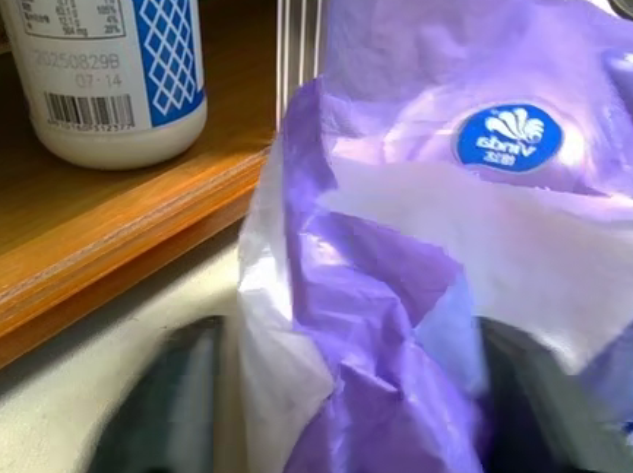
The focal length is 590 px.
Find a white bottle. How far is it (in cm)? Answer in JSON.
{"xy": [104, 27], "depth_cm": 15.0}
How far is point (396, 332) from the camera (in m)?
0.089
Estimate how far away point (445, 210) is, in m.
0.106
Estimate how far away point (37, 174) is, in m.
0.179
